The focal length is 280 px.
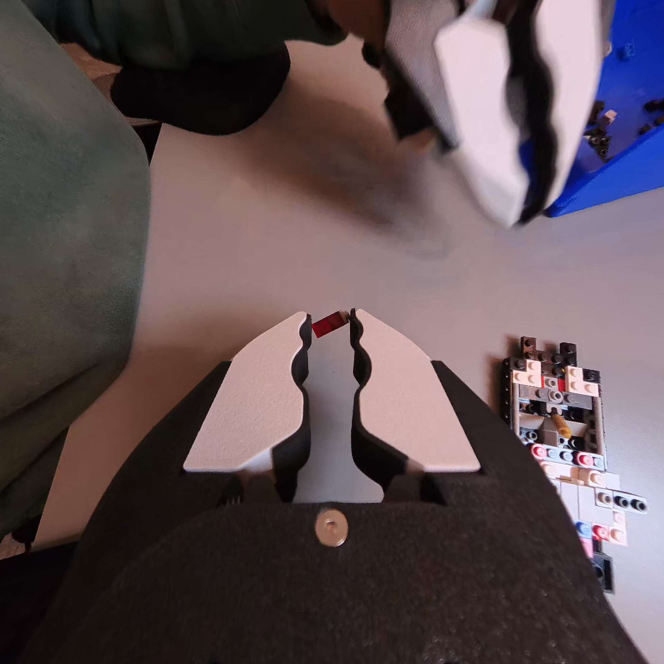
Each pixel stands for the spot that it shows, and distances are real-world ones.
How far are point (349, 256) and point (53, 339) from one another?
0.190 meters

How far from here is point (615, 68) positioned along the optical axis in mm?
253

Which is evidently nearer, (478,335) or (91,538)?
(91,538)

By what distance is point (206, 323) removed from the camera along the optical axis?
0.201 meters

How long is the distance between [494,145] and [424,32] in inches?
2.08

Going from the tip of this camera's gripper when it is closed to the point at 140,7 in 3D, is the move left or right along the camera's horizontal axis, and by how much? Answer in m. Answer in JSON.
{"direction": "left", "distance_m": 0.145}

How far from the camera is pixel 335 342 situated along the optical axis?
19.3 cm

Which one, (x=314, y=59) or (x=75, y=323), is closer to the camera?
(x=75, y=323)

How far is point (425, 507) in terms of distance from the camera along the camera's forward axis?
52 mm

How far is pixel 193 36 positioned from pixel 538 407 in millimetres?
371

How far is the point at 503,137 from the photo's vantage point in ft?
0.413

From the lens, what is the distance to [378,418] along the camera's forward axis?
0.074 meters

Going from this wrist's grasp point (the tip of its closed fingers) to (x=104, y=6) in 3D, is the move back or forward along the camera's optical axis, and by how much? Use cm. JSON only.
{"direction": "forward", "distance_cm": 6.7}

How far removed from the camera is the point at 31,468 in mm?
182

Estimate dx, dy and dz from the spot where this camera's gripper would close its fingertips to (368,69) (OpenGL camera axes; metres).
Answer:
(0.036, 0.248, -0.128)

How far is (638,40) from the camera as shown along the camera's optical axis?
0.858 ft

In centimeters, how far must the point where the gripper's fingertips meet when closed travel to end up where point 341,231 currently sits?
10.4

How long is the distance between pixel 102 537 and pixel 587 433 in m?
0.224

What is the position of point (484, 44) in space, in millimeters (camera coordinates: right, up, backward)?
(61, 115, -112)

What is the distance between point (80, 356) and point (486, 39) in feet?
0.839

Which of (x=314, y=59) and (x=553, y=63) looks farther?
(x=314, y=59)

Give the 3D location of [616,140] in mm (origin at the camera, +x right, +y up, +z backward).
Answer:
(234, 158, -229)

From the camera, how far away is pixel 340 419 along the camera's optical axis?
0.178 metres

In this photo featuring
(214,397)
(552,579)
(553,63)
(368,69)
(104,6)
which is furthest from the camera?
(368,69)

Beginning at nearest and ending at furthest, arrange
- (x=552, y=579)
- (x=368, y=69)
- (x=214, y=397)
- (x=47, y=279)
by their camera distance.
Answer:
(x=552, y=579) < (x=214, y=397) < (x=47, y=279) < (x=368, y=69)

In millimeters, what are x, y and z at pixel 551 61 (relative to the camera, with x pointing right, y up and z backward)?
(93, 114, -118)

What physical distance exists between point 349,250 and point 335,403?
0.374 feet
